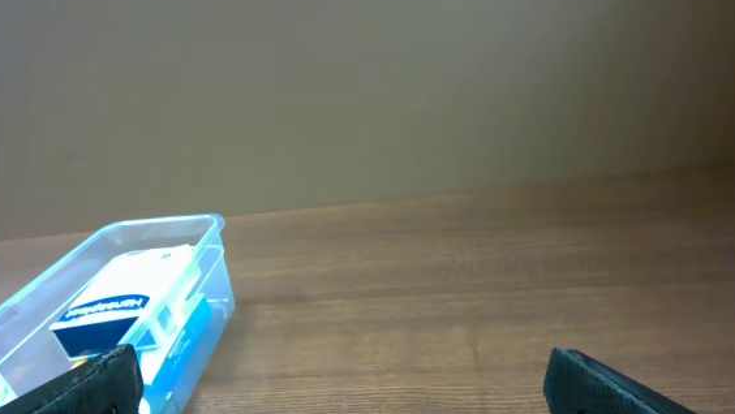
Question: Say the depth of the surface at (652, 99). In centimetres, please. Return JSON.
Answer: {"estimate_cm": 55.9}

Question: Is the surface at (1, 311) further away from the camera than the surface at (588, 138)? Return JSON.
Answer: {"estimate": false}

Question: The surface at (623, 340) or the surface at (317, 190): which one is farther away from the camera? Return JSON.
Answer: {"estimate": "surface at (317, 190)"}

